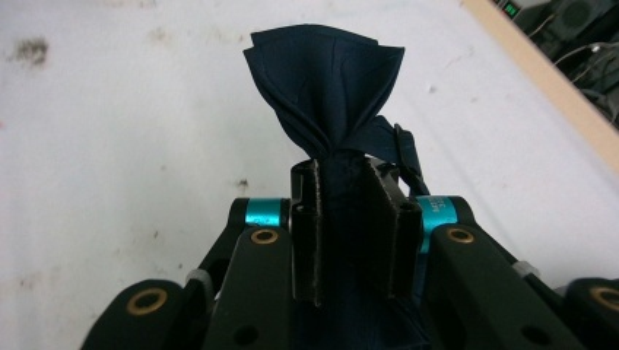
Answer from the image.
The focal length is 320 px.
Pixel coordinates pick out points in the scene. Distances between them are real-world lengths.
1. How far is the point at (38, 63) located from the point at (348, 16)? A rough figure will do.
9 in
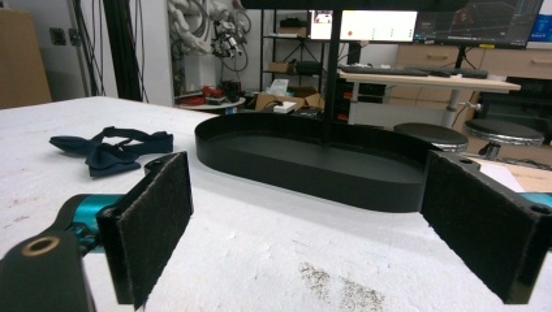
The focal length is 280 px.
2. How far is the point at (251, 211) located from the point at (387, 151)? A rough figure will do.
9 in
